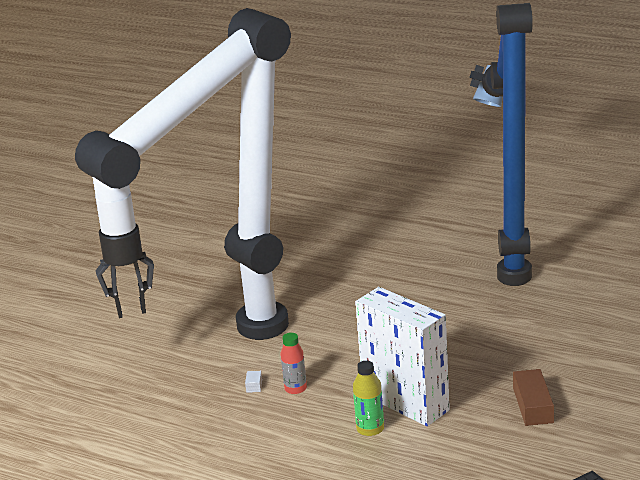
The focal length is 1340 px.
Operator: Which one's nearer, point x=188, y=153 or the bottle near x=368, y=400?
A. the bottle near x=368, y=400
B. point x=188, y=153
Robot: A. the bottle near x=368, y=400
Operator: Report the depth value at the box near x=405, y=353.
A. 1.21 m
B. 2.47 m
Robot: B. 2.47 m
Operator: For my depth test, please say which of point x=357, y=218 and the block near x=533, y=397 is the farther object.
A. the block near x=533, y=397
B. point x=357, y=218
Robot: B. point x=357, y=218
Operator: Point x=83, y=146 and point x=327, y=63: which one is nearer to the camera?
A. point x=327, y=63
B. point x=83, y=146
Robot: B. point x=83, y=146
